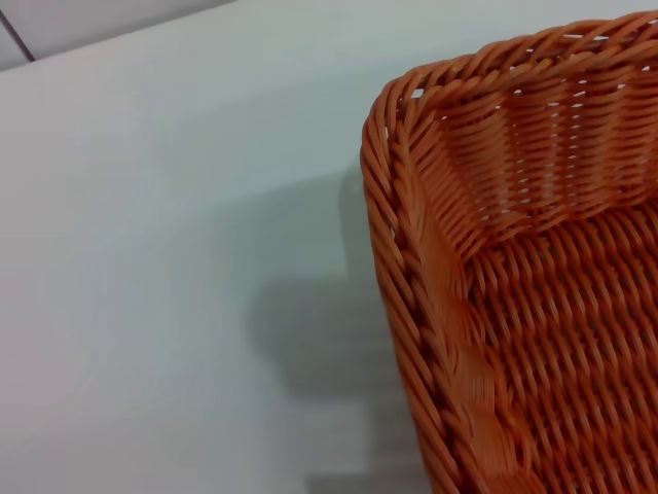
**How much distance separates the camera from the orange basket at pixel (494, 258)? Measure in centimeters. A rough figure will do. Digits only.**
28

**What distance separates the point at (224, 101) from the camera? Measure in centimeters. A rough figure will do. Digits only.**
35

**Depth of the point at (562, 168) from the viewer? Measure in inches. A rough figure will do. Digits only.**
10

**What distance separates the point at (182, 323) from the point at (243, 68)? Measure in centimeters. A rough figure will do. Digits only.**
15

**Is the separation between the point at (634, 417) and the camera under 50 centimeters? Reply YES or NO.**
YES

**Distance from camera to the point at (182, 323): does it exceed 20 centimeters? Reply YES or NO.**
YES

